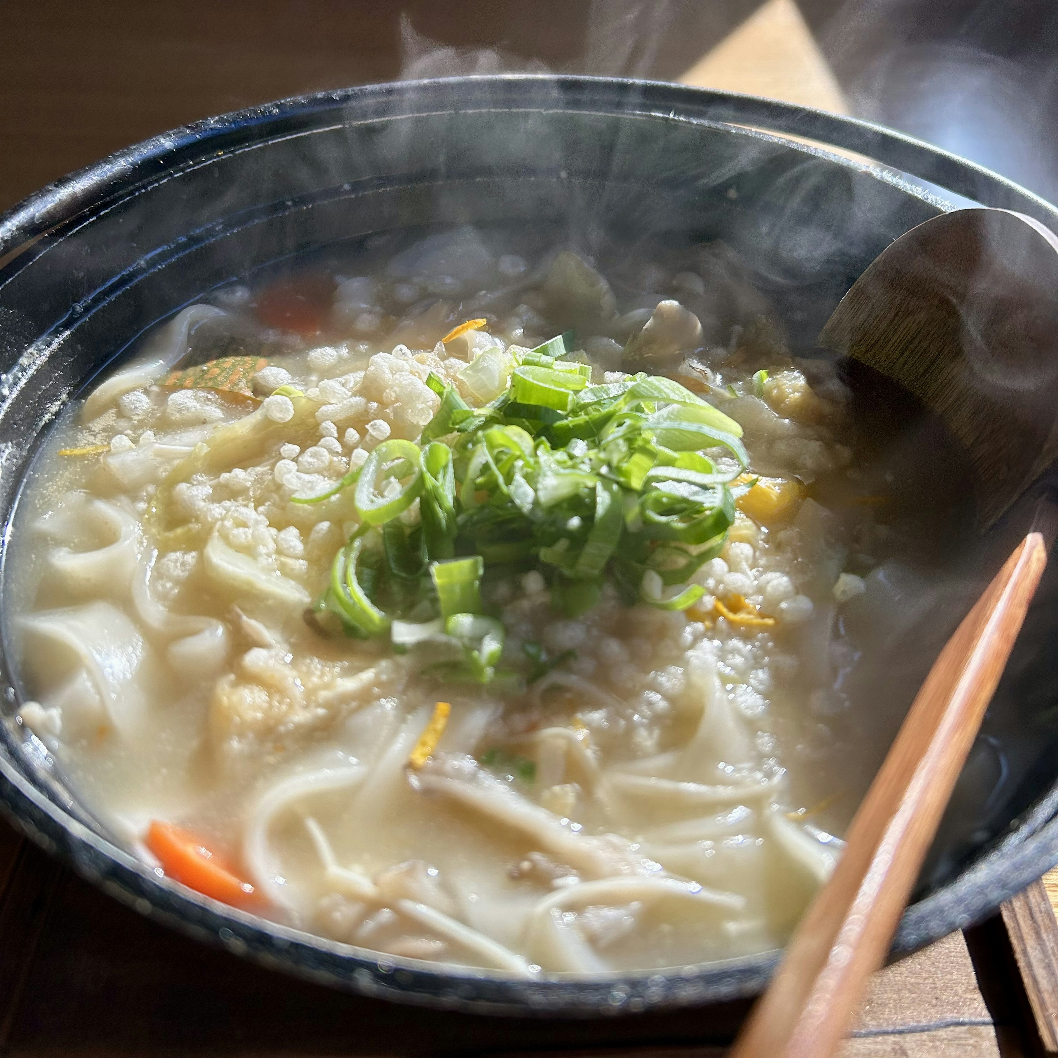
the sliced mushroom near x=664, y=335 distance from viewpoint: 24.5 cm
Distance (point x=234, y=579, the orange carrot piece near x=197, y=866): 4.7 cm
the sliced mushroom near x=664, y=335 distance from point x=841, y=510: 5.2 cm
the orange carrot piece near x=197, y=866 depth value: 17.4 cm
